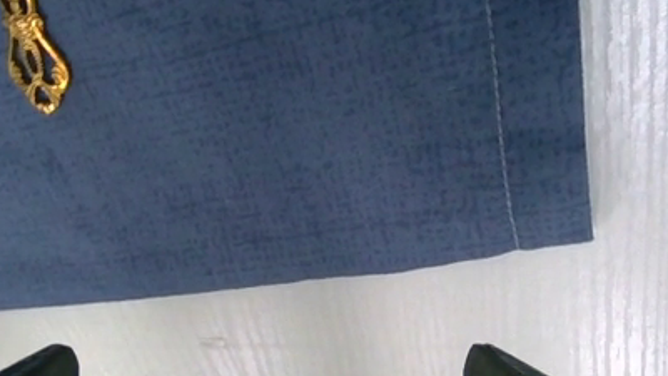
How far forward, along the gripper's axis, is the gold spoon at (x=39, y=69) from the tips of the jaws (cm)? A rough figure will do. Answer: That'd be 9cm.
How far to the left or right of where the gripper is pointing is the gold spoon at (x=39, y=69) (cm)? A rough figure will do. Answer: Best guess: 7cm left.
